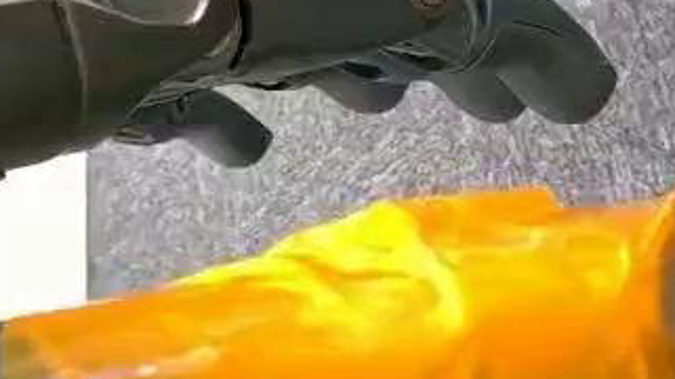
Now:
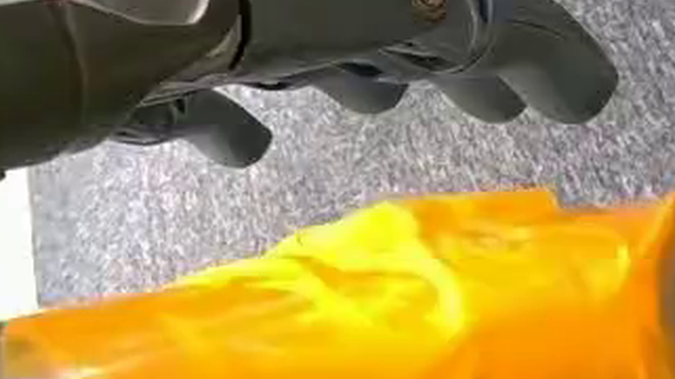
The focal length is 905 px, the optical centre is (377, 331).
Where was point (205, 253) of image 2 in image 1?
hidden
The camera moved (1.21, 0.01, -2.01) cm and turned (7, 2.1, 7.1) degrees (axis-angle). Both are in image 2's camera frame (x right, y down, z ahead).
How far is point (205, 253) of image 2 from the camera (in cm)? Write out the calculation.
In image 1: hidden, so can't triangulate
Depth ≈ 107.2 cm
